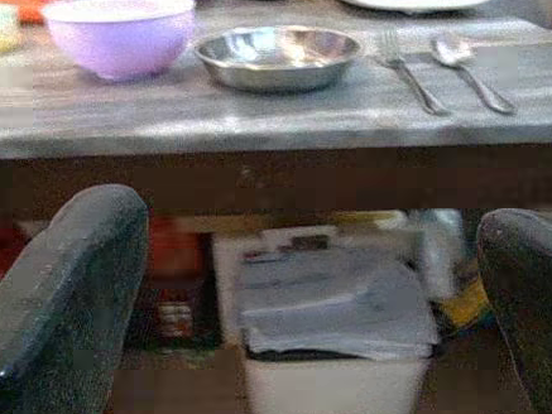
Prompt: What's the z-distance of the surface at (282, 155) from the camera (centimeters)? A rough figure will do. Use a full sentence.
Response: The surface at (282, 155) has a depth from the camera of 41cm.

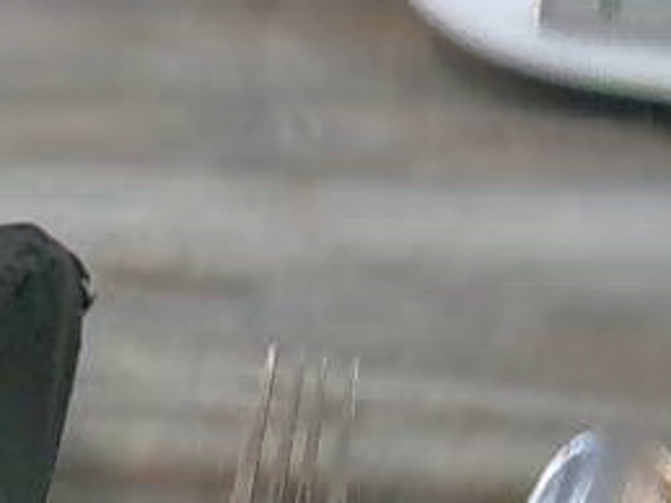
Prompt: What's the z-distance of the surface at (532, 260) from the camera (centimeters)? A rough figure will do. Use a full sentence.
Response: The surface at (532, 260) has a depth from the camera of 30cm.

